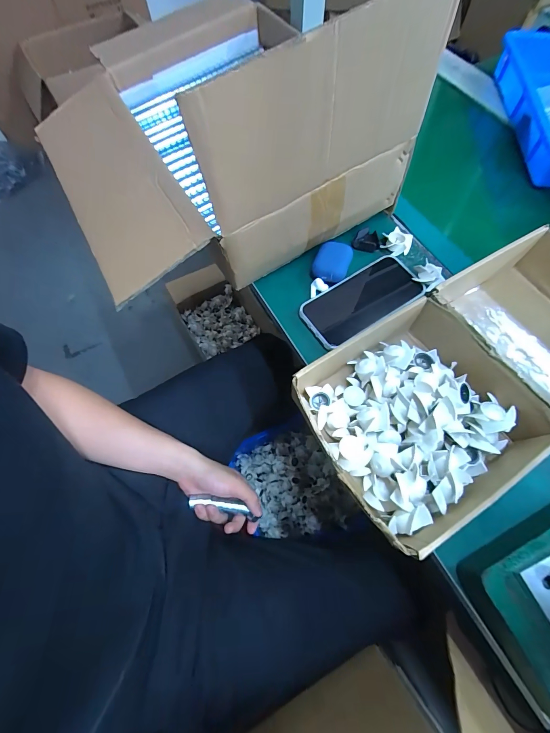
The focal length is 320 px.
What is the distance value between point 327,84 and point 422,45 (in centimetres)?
12.5

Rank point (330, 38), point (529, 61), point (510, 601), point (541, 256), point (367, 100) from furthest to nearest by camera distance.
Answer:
point (529, 61), point (541, 256), point (367, 100), point (510, 601), point (330, 38)

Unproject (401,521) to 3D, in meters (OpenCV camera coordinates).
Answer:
(0.123, 0.151, 0.308)

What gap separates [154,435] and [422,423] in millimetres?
360

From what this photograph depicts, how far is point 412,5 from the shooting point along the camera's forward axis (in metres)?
0.264

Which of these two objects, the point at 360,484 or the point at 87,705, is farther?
the point at 360,484

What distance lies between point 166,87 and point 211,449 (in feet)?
2.031

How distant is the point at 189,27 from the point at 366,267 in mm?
529

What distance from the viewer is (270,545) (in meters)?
0.503

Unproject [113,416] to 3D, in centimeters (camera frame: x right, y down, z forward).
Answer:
(-22.7, 7.1, 44.4)

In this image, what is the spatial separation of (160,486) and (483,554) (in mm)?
411

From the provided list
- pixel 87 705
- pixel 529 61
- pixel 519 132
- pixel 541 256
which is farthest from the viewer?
pixel 529 61

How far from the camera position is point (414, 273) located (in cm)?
45.1

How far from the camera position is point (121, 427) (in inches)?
17.46

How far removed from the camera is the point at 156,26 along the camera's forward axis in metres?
0.574

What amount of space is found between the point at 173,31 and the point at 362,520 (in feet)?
3.691

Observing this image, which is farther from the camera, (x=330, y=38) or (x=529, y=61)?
(x=529, y=61)

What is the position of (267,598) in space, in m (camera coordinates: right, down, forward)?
(-0.011, 0.328, 0.446)

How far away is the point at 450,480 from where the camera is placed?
300 millimetres

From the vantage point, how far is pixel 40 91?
52.97 inches

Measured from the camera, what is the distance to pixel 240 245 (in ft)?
1.234

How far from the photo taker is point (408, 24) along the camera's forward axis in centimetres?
27.9

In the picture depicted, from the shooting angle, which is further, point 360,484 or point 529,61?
point 529,61
